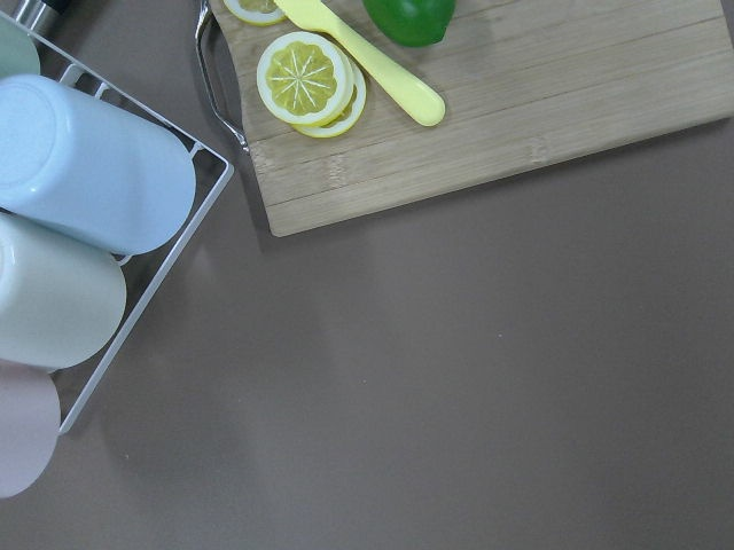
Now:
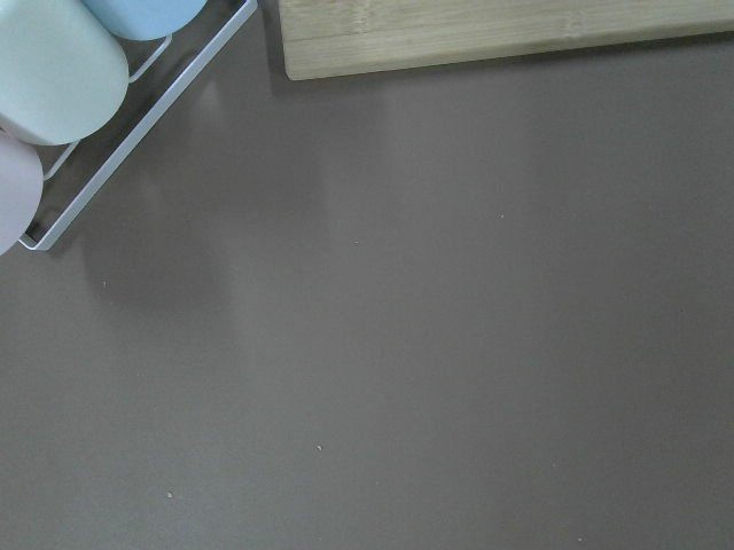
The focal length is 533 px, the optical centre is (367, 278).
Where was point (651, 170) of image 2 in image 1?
[635, 271]
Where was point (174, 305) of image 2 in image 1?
[197, 466]
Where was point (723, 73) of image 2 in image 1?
[689, 169]
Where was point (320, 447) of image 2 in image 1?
out of view
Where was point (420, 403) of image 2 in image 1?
[448, 527]
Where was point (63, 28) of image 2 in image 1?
[61, 282]
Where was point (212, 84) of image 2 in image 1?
[202, 250]
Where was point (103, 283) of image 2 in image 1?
[126, 455]
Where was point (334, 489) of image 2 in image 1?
out of view
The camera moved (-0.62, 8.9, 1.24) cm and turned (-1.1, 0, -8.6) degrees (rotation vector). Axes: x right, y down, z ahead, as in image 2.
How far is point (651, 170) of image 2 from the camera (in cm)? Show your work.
Match in image 1: (635, 271)
Lens distortion: small
Corrected for the turn = (635, 271) rotated by (1.1, 0, 8.6) degrees = (634, 301)
Disparity in y = 301 - 170 = 131 px
Pixels from centre = 301 - 278 = 23 px
Depth = (focal length × move down - pixels from centre × move ahead) / disparity = (533 × 8.9 - 23 × 1.24) / 131 = (4743.7 - 28.52) / 131 = 4715.18 / 131 = 36.0 cm
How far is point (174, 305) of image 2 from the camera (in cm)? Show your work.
Match in image 1: (197, 466)
Lens distortion: small
Corrected for the turn = (197, 466) rotated by (1.1, 0, 8.6) degrees = (173, 427)
Disparity in y = 427 - 305 = 122 px
Pixels from centre = 427 - 278 = 149 px
Depth = (focal length × move down - pixels from centre × move ahead) / disparity = (533 × 8.9 - 149 × 1.24) / 122 = (4743.7 - 184.76) / 122 = 4558.94 / 122 = 37.4 cm
